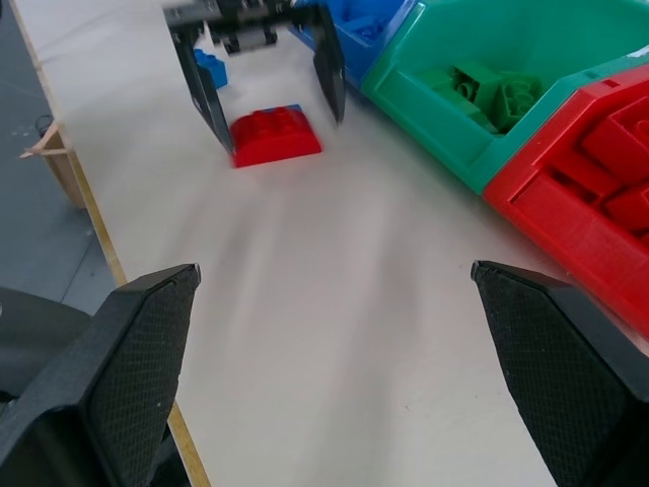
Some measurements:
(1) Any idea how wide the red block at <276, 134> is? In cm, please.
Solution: ~5.3cm
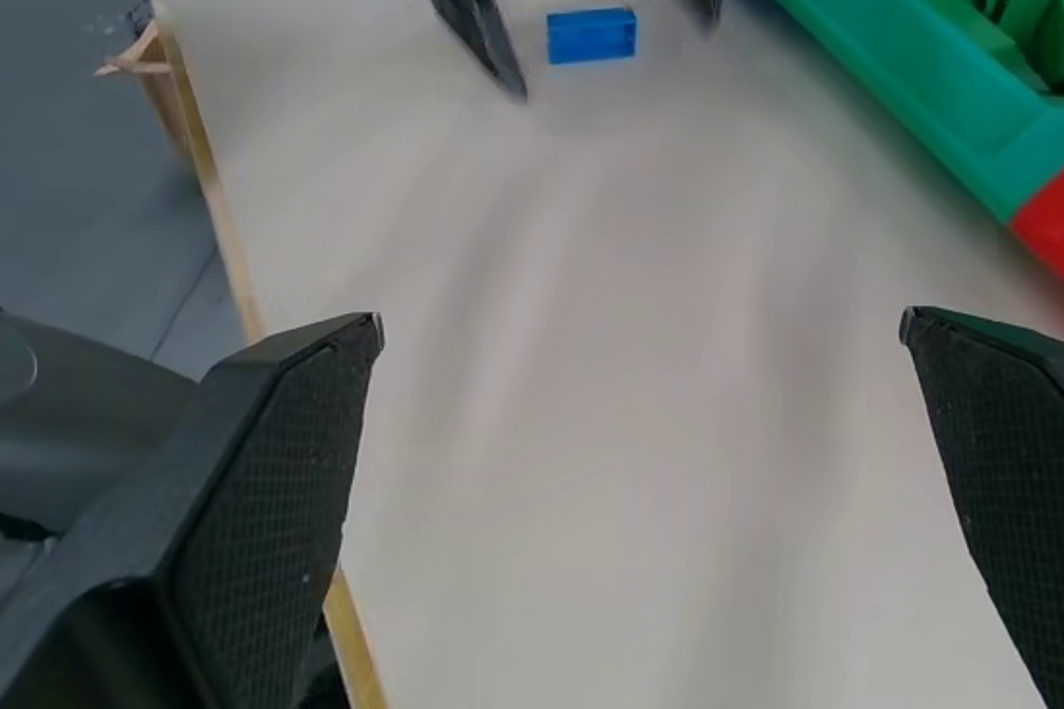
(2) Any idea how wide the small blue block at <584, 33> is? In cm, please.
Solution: ~1.7cm
